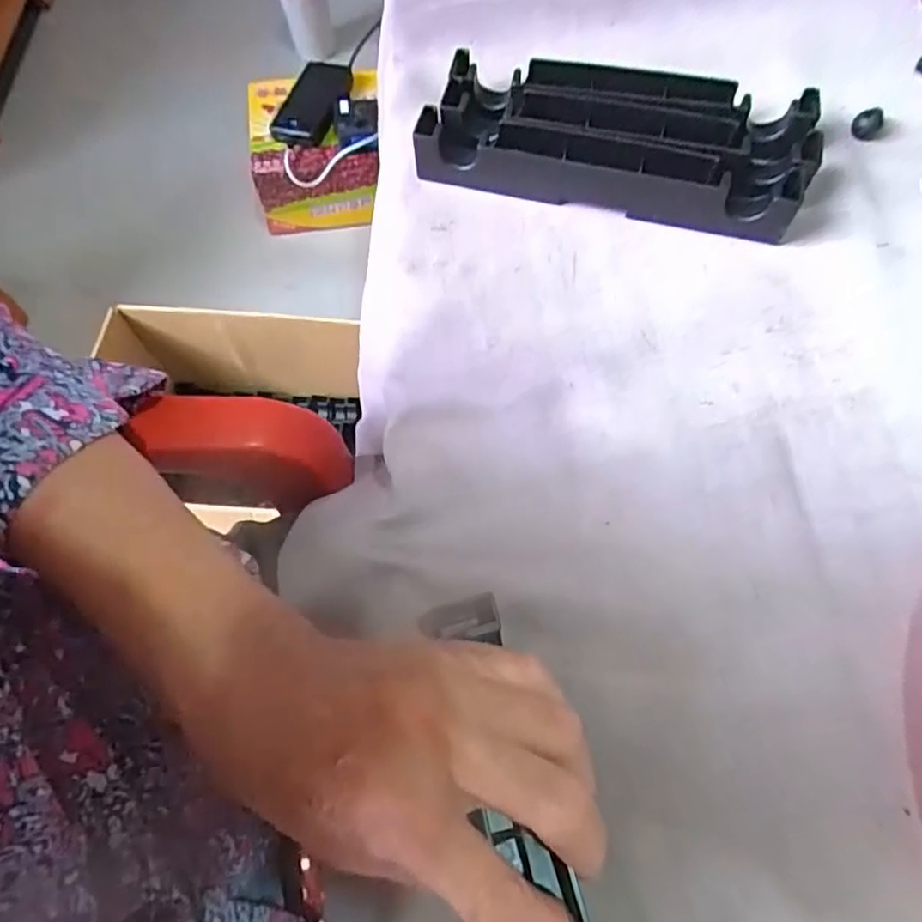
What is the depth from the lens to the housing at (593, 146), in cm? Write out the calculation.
Edges: (416, 121), (820, 167)
Actual size across the view ≈ 22.1 cm
Size in the image = √((820 - 416)² + (167 - 121)²) = 407 px
Focal length ≈ 660 px
Distance from the camera = focal length × actual size / size in the image = 660 × 22.1 / 407 = 35.8 cm
